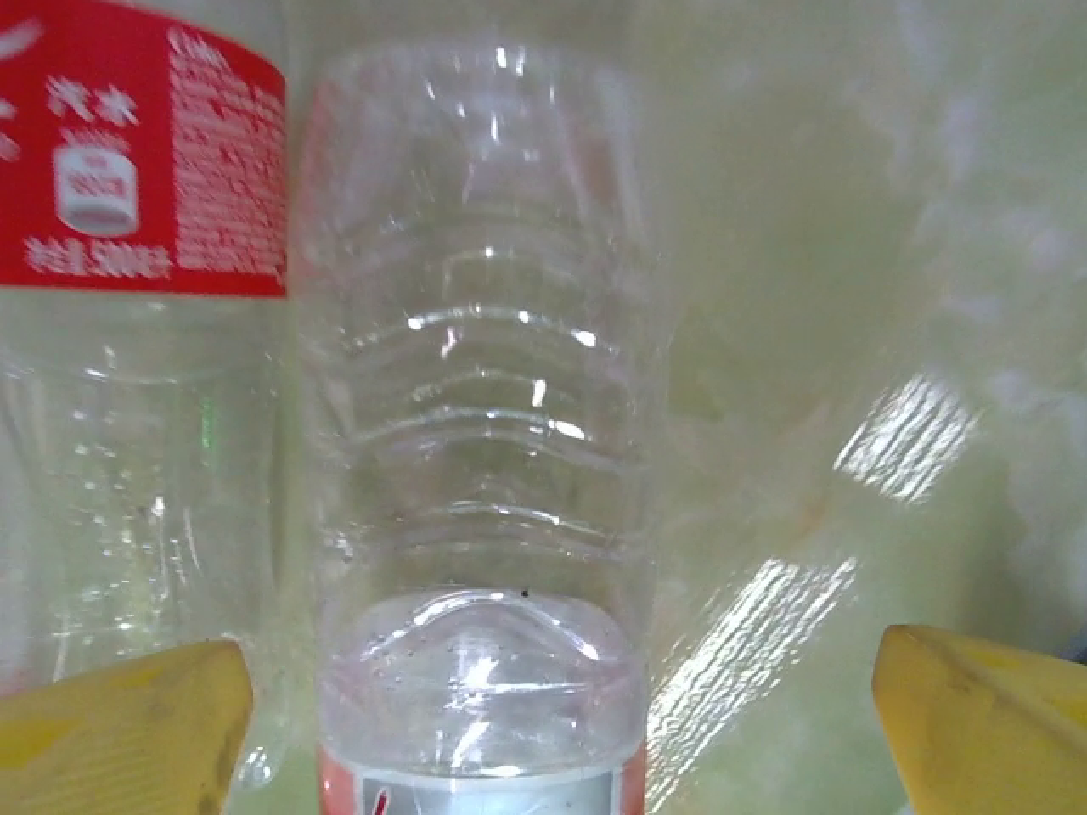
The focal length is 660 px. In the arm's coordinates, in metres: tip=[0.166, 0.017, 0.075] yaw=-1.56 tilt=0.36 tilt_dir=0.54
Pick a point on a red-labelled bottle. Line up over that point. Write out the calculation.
Red-labelled bottle: pixel (136, 255)
Going straight down, the gripper lands at: (609, 527)
Error right in the picture: about -0.070 m
Error up in the picture: about 0.061 m
Picture right, in the arm's axes = (cos(yaw), sin(yaw)) = (cos(-1.56), sin(-1.56)) = (0.011, -1.000)
Picture up, in the arm's axes = (-sin(yaw), cos(yaw)) = (1.000, 0.011)
Move = error right * picture right + error up * picture up = -0.070 * (0.011, -1.000) + 0.061 * (1.000, 0.011) = (0.060, 0.071) m
Goal = tip + move = (0.166, 0.017) + (0.060, 0.071) = (0.226, 0.088) m
Distance to move = sqrt(0.060^2 + 0.071^2) = 0.093 m
Already lined up (within 0.02 m)? 0.093 >= 0.02, so no
